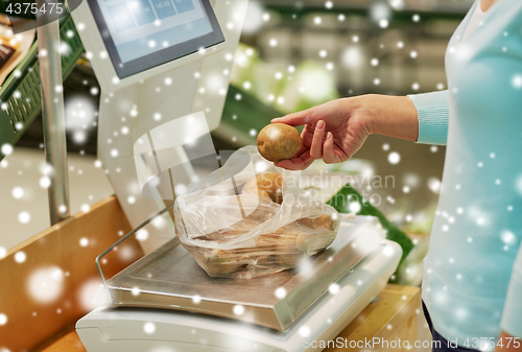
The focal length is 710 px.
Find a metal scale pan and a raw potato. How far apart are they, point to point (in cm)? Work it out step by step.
Metal scale pan: at (242, 296), depth ≈ 95.2 cm
Raw potato: at (279, 142), depth ≈ 101.3 cm
Gap in the image plane ≈ 21.3 cm
Depth gap = 101.3 - 95.2 = 6.1 cm
Total distance = √(gap in the image plane² + depth gap²) = √(21.3² + 6.1²) = 22.2 cm
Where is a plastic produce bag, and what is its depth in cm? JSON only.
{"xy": [252, 219], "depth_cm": 101.5}
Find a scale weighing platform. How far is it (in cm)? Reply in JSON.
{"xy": [242, 301], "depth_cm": 93.8}
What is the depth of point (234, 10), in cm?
124.5
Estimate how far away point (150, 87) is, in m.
1.23
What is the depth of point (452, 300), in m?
0.83
